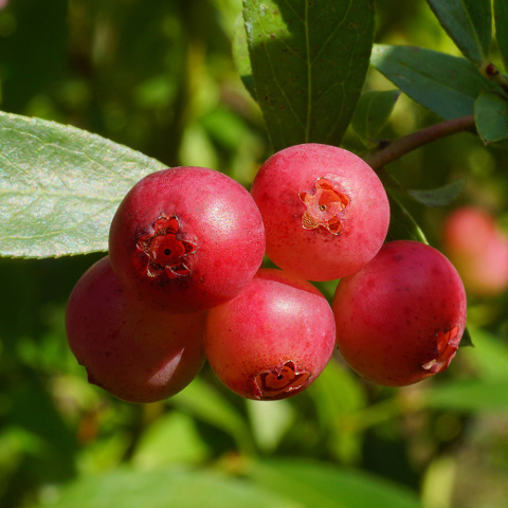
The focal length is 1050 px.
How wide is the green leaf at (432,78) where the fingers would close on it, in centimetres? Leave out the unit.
0.6
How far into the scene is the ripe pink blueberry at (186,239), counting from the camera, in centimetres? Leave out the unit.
7.8
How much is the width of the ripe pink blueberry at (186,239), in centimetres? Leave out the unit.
1.2
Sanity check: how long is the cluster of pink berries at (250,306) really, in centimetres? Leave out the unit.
3.2
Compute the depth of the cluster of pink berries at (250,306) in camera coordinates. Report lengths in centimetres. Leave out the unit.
8.5
